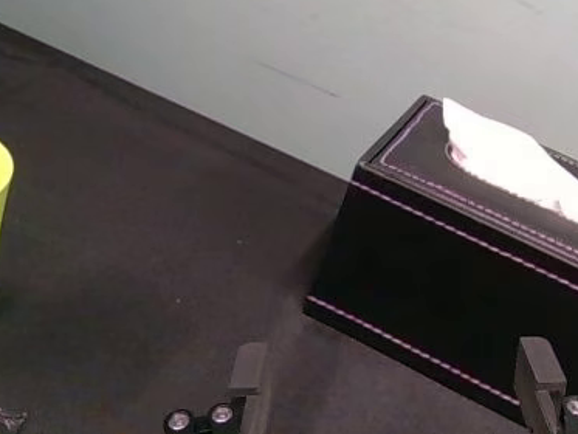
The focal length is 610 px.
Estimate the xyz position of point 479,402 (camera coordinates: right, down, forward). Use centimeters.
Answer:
(9.6, 9.3, 30.6)

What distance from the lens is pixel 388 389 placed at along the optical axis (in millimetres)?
301

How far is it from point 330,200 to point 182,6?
0.43m

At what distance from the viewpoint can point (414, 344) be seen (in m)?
0.31

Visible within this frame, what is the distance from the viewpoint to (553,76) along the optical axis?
1.934 feet

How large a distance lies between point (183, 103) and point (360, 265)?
21.91 inches

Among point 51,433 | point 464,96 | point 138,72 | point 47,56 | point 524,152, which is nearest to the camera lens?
point 51,433

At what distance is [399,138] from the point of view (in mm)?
310

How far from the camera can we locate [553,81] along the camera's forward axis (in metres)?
0.59

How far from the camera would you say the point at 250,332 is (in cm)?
31.0

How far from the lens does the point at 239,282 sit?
33.8cm

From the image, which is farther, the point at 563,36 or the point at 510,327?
the point at 563,36

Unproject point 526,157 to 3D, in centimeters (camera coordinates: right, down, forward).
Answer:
(12.0, -3.0, 29.8)

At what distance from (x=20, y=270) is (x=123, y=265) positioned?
0.05 m

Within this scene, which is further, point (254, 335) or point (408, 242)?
point (254, 335)

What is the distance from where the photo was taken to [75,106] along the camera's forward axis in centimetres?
44.3

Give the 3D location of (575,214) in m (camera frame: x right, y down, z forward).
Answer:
(0.141, -0.001, 0.288)

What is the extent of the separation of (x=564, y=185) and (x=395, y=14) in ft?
1.30

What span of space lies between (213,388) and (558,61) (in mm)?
487

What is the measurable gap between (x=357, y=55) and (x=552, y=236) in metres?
0.45

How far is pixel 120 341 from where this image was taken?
287mm

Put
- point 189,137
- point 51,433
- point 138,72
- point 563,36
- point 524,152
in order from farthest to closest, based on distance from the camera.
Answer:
point 138,72 > point 563,36 > point 189,137 > point 524,152 > point 51,433

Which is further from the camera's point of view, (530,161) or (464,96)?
(464,96)
